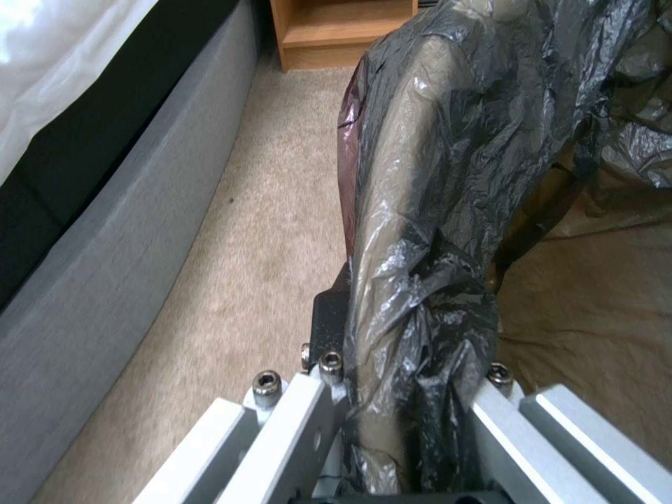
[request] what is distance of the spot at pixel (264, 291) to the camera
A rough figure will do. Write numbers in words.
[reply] Twenty-five inches.
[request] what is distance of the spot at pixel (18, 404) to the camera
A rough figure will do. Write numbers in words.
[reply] Seventeen inches.
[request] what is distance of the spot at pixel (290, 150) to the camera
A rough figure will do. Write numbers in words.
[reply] Thirty-four inches.
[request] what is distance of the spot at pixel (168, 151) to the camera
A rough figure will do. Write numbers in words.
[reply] Twenty-five inches.
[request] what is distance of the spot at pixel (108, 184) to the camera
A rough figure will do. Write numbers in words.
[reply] Twenty-one inches.
